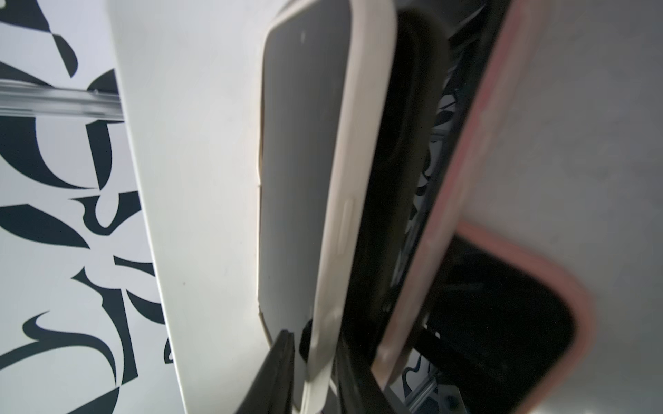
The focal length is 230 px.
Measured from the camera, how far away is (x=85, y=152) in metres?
0.418

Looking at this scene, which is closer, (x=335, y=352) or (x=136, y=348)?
(x=335, y=352)

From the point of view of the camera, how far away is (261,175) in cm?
16.1

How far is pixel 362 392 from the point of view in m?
0.063

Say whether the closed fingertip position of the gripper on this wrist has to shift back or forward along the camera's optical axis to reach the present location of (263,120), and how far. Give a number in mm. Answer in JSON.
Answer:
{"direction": "forward", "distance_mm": 43}

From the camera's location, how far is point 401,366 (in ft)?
0.317

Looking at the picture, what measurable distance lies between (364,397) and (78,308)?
0.571 meters

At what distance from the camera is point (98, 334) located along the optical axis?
419mm

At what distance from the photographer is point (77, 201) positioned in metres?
0.409

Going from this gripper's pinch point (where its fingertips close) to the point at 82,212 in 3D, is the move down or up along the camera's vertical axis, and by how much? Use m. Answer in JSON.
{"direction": "up", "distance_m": 0.043}

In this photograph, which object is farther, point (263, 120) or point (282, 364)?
point (263, 120)

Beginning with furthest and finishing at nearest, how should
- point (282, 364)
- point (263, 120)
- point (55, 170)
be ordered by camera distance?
point (55, 170) > point (263, 120) > point (282, 364)

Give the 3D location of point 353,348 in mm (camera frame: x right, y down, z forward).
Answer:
(10, 46, 80)

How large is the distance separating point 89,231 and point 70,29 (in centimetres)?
30.3

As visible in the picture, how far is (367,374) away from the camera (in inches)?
2.72

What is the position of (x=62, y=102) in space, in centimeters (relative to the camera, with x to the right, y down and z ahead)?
(-44.5, -16.7, 39.3)

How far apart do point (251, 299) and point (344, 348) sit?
15.3 cm

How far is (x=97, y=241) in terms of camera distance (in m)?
0.423

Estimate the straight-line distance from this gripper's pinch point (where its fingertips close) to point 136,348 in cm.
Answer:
55.1

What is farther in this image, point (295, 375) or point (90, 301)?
point (90, 301)

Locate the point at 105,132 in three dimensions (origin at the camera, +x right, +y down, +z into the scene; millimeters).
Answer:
(-413, -131, 436)

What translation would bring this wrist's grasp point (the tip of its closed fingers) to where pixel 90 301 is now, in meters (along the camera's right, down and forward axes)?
(-0.420, 0.105, 0.319)

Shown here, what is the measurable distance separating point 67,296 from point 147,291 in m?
0.110

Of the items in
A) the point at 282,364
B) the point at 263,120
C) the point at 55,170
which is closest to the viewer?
the point at 282,364

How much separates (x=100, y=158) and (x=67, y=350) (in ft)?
1.032

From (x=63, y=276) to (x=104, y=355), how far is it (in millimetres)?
151

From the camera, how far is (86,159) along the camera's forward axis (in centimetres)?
41.9
